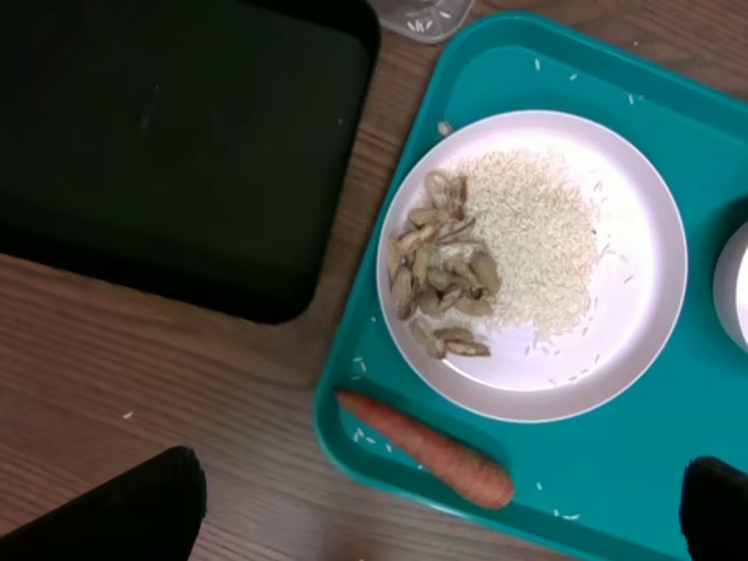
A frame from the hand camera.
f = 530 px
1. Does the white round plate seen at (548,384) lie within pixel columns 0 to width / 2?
No.
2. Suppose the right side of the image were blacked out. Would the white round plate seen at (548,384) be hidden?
Yes.
